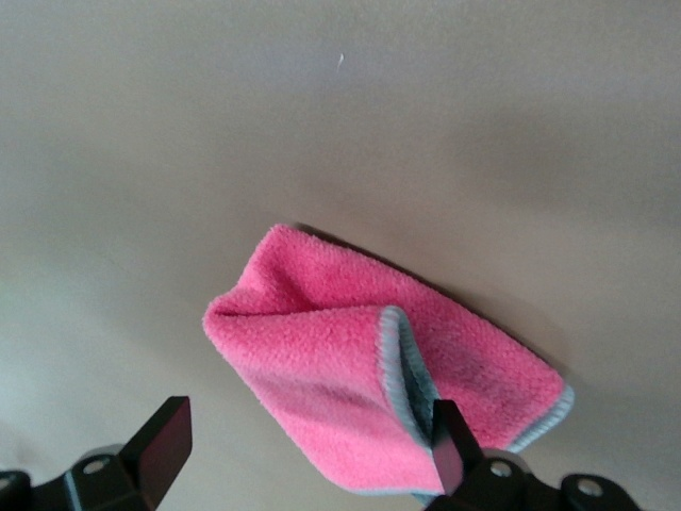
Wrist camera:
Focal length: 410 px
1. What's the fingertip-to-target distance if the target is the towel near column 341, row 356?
5 centimeters away.
